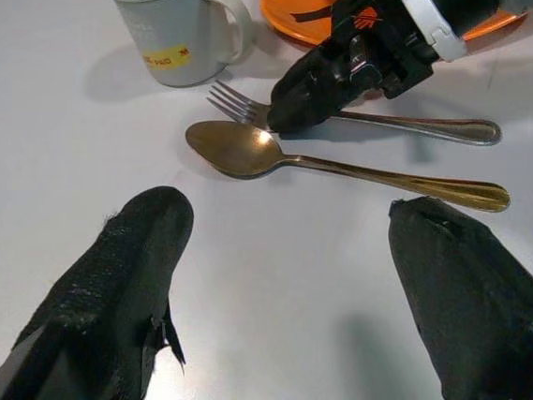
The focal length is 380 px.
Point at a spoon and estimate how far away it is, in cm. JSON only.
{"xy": [243, 151], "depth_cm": 25.4}
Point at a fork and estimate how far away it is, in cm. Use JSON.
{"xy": [478, 132], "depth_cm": 22.9}
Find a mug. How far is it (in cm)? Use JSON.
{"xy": [171, 2], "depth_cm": 25.0}
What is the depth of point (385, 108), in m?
0.256
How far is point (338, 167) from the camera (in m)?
0.232
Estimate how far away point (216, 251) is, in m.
0.218
